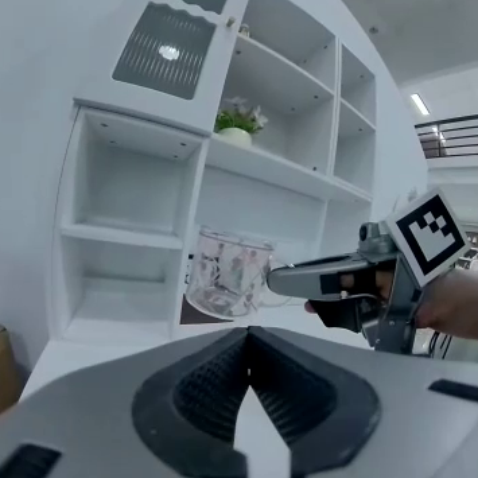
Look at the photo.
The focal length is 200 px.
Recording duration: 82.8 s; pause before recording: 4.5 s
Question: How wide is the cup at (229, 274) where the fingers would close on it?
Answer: 7.7 cm

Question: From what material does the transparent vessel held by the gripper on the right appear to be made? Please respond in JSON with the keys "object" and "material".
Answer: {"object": "transparent vessel", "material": "clear glass or plastic"}

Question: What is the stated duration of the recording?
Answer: 82.8 s

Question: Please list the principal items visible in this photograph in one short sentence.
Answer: The photograph shows a white shelving unit, a potted plant, a transparent patterned cup, two grippers, a black-and-white square marker and part of a person's arm.

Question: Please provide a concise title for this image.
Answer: Gripper Holding a Cup Beside White Shelves

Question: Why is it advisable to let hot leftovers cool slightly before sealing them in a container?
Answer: Allowing them to cool slightly lets steam escape, which reduces condensation inside the container.

